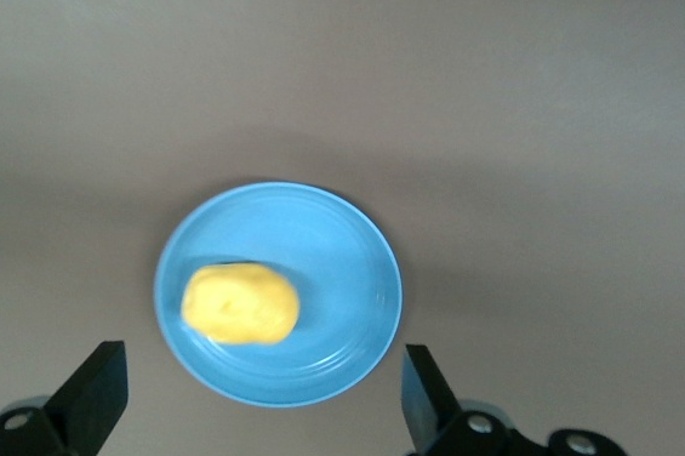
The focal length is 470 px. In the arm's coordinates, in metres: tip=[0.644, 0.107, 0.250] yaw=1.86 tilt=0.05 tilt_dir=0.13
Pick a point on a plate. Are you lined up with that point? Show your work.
Plate: at (298, 229)
Going straight down, the gripper lands at: (286, 210)
Gap right in the image ≈ 0.010 m
Gap up in the image ≈ -0.019 m
Image right, in the arm's axes = (cos(yaw), sin(yaw)) = (cos(1.86), sin(1.86)) = (-0.285, 0.958)
Image up, in the arm's axes = (-sin(yaw), cos(yaw)) = (-0.958, -0.285)
Move = gap right · image right + gap up · image up = 0.010 · (-0.285, 0.958) + (-0.019) · (-0.958, -0.285) = (0.015, 0.015) m
Target = tip + move = (0.644, 0.107) + (0.015, 0.015) = (0.659, 0.122) m
Length of the move = √(0.015² + 0.015²) = 0.021 m
Lined up (within 0.02 m)? 0.021 ≥ 0.02, so no
